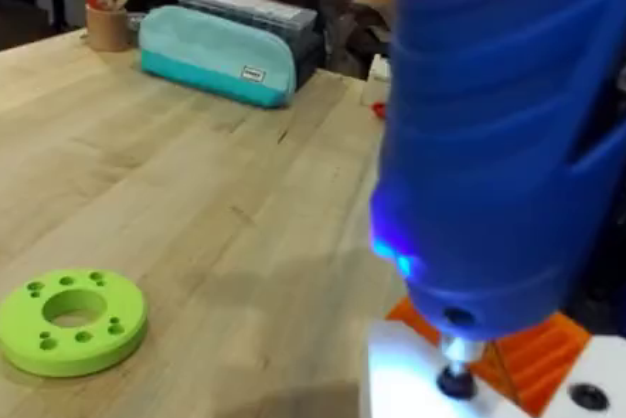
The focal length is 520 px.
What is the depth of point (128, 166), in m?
0.514
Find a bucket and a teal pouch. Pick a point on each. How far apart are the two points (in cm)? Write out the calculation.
Bucket: at (109, 24), depth ≈ 74.3 cm
Teal pouch: at (223, 57), depth ≈ 68.2 cm
Gap in the image plane ≈ 19.1 cm
Depth gap = 74.3 - 68.2 = 6.1 cm
Straight-line distance = √(gap in the image plane² + depth gap²) = √(19.1² + 6.1²) = 20.1 cm
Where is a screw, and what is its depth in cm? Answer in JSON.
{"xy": [458, 380], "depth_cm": 9.2}
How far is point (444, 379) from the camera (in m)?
0.093
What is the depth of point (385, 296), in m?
0.431
